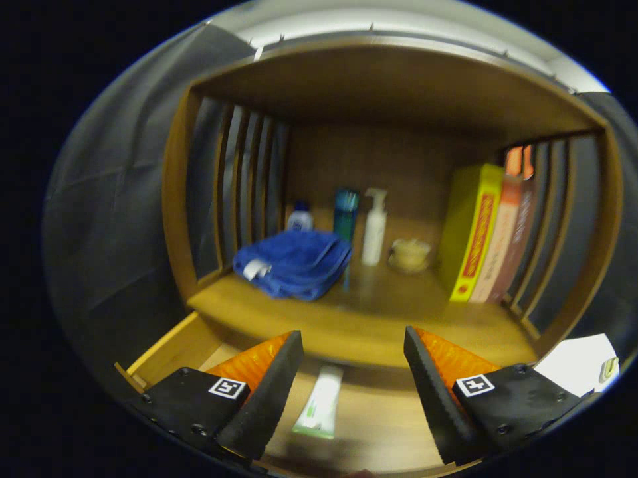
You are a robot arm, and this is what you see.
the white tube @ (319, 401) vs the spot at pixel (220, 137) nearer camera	The white tube @ (319, 401).
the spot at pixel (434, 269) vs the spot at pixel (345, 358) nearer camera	The spot at pixel (345, 358).
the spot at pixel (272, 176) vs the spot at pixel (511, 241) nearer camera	The spot at pixel (511, 241).
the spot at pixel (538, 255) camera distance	224 mm.
